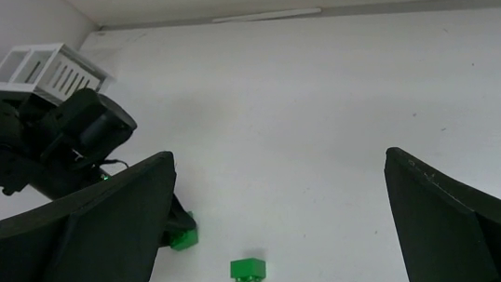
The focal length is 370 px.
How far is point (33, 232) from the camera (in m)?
0.07
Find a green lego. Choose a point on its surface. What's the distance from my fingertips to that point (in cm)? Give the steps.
Where the fingertips would meet: at (279, 157), depth: about 14.9 cm
Green lego: at (246, 270), depth: about 42.6 cm
Ahead = object depth - fingertip depth = 42.6 - 14.9 = 27.7 cm
Right of the fingertips: about -4.9 cm
Down from the fingertips: about 16.8 cm
Straight-line distance = sqrt(ahead^2 + right^2 + down^2) = sqrt(27.7^2 + (-4.9)^2 + 16.8^2) = 32.8 cm
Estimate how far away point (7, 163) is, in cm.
33.4
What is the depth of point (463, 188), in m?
0.10
